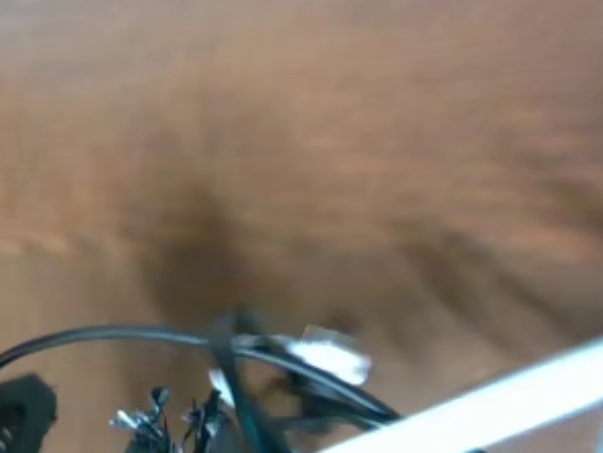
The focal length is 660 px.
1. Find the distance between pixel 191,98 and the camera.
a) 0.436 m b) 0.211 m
a) 0.436 m
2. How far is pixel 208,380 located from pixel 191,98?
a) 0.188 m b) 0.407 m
a) 0.188 m
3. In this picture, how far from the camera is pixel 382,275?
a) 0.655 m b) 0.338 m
b) 0.338 m
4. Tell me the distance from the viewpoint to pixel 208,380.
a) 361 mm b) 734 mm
a) 361 mm
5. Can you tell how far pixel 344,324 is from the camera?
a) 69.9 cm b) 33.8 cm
b) 33.8 cm
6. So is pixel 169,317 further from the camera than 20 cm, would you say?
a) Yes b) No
a) Yes
